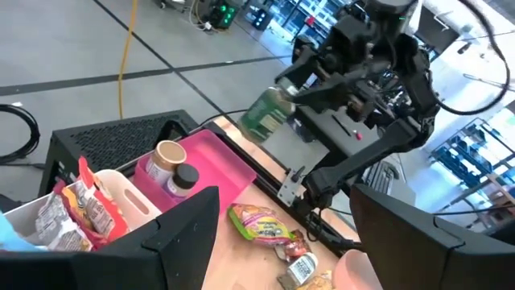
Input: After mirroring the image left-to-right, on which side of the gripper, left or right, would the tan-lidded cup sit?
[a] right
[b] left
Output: [a]
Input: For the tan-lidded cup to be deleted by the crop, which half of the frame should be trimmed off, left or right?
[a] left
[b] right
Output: [a]
